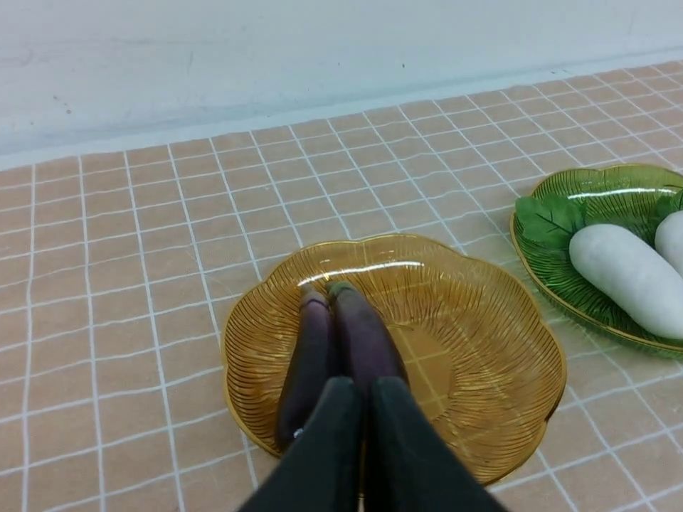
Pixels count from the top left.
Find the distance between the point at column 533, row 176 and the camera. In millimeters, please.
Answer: I'd say 682 mm.
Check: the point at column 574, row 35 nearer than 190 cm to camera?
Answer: Yes.
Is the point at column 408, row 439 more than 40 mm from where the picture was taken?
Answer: Yes.
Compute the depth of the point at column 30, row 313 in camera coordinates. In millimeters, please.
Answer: 525 mm.
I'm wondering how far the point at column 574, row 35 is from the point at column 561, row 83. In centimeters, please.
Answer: The distance is about 8.7 cm.
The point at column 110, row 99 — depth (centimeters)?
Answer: 72.3 cm, roughly.
